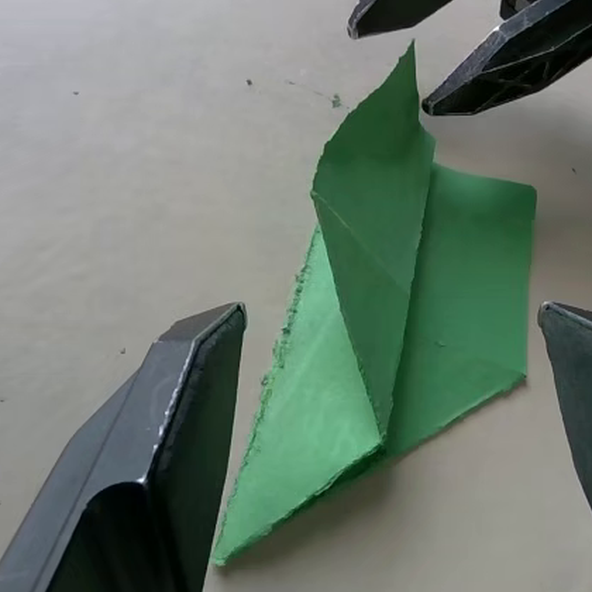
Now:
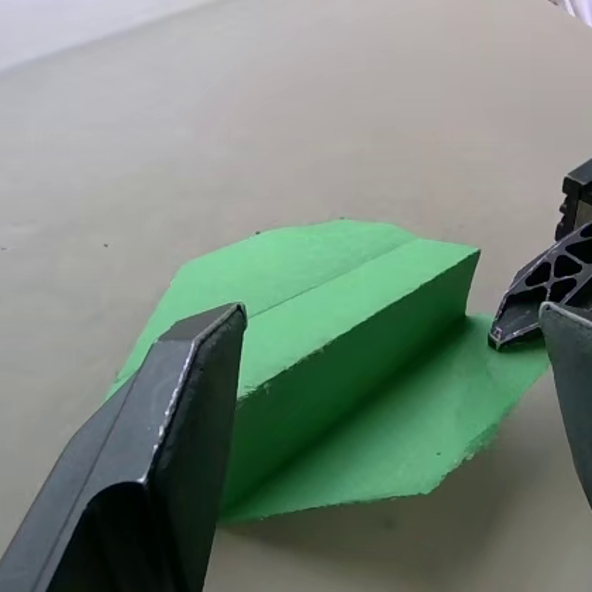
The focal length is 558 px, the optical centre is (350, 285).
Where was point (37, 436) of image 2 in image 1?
[2, 286]
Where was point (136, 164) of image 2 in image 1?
[101, 8]
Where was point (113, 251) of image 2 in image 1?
[79, 99]
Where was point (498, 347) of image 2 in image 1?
moved
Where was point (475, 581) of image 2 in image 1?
[494, 432]
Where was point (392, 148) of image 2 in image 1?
out of view
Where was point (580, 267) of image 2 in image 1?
moved
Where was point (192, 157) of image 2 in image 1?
[166, 1]
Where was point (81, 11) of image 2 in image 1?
out of view
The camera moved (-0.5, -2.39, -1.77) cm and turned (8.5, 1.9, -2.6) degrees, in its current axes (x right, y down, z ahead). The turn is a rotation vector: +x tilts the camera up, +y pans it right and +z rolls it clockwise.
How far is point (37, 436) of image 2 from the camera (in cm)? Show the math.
Match in image 1: (2, 286)
Lens distortion: small
With the camera's turn undone = (2, 286) rotated by (-8.5, -1.9, 2.6) degrees = (-29, 353)
Disparity in y = 353 - 436 = -83 px
Pixels from centre = 353 - 285 = 68 px
Depth = (focal length × move down - pixels from centre × move ahead) / disparity = (558 × (-2.39) - 68 × (-1.77)) / (-83) = (-1333.62 - (-120.36)) / (-83) = -1213.26 / (-83) = 14.6 cm
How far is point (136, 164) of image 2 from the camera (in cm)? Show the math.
Match in image 1: (101, 8)
Lens distortion: small
With the camera's turn undone = (101, 8) rotated by (-8.5, -1.9, 2.6) degrees = (105, 91)
Disparity in y = 91 - 164 = -73 px
Pixels from centre = 91 - 285 = -194 px
Depth = (focal length × move down - pixels from centre × move ahead) / disparity = (558 × (-2.39) - (-194) × (-1.77)) / (-73) = (-1333.62 - 343.38) / (-73) = -1677 / (-73) = 23.0 cm
